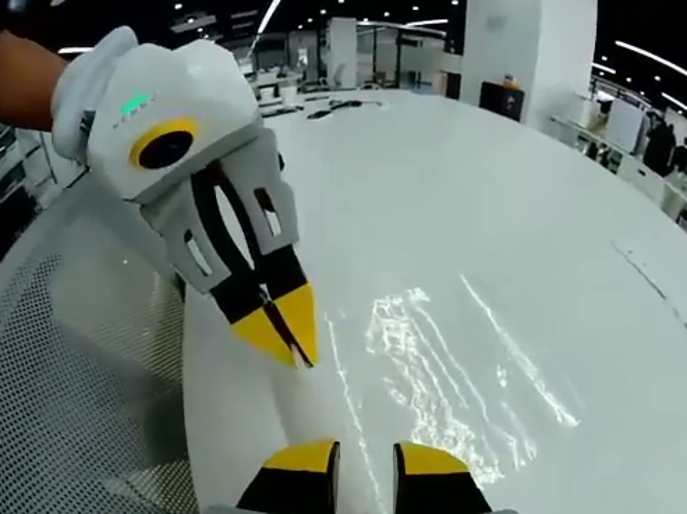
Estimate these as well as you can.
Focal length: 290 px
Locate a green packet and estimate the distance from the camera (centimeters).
No green packet in this image
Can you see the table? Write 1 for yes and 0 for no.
1
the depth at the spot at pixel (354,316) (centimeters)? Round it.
Approximately 23 cm
